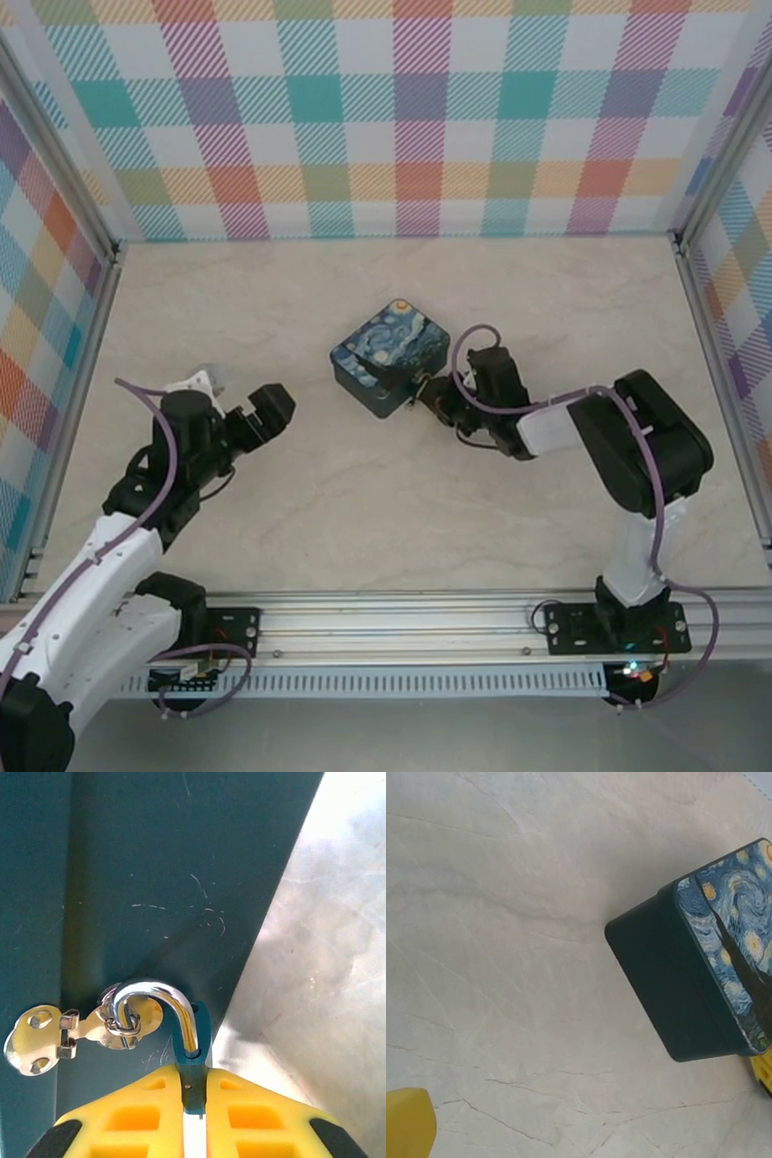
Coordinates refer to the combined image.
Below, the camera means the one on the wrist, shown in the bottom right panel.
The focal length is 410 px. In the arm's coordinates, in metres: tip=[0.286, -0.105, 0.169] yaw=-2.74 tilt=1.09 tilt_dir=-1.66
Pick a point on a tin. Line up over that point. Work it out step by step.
Tin: pixel (722, 956)
Where the gripper would land: (428, 1131)
Offset right in the image ≈ 0.139 m
Offset up in the image ≈ 0.107 m
Image right, in the arm's axes = (cos(yaw), sin(yaw)) = (cos(-2.74), sin(-2.74)) = (-0.920, -0.391)
Image up, in the arm's axes = (-sin(yaw), cos(yaw)) = (0.391, -0.920)
Move = offset right × image right + offset up × image up = 0.139 × (-0.920, -0.391) + 0.107 × (0.391, -0.920) = (-0.086, -0.153) m
Target = tip + move = (0.286, -0.105) + (-0.086, -0.153) = (0.200, -0.258) m
Length of the move = √((-0.086)² + (-0.153)²) = 0.176 m
Lined up to begin with (within 0.02 m)? 0.176 ≥ 0.02, so no
